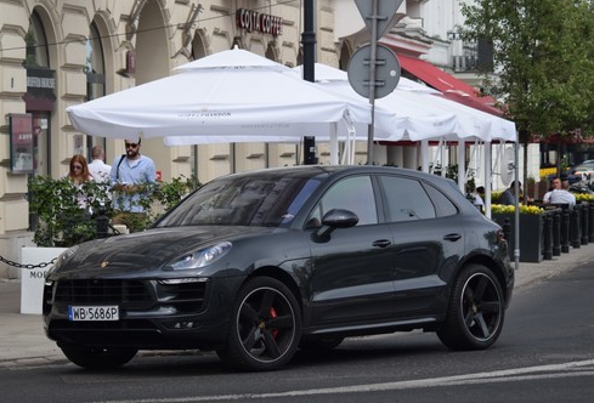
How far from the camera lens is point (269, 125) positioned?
20678 mm

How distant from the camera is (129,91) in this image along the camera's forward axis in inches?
848

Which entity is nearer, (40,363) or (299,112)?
(40,363)

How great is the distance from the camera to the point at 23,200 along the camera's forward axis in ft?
85.5

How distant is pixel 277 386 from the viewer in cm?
1251

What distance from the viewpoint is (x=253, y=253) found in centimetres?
1343

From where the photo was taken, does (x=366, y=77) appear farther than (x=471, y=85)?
No

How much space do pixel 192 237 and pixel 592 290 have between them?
37.1 feet

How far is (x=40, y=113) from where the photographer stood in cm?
2720

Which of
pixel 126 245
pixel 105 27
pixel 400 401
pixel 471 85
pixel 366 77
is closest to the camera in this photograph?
pixel 400 401

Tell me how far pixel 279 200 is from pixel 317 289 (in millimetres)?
761

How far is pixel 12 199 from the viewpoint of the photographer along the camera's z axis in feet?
84.6

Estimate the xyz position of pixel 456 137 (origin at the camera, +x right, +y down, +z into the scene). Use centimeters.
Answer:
(221, -89, 2753)

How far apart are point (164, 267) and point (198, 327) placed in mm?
461

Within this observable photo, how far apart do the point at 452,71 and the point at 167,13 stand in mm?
26893

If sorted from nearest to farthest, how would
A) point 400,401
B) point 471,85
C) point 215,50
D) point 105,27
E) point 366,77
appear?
point 400,401 < point 366,77 < point 105,27 < point 215,50 < point 471,85

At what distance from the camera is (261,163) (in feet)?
125

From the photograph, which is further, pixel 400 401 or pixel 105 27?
pixel 105 27

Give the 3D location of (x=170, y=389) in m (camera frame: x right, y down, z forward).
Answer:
(-0.79, 1.18, 12.46)

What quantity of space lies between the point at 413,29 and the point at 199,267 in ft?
125

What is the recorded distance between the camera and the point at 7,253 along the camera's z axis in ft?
81.6

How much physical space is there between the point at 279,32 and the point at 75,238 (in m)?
19.1

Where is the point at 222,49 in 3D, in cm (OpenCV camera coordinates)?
(-131, -270, 3502)
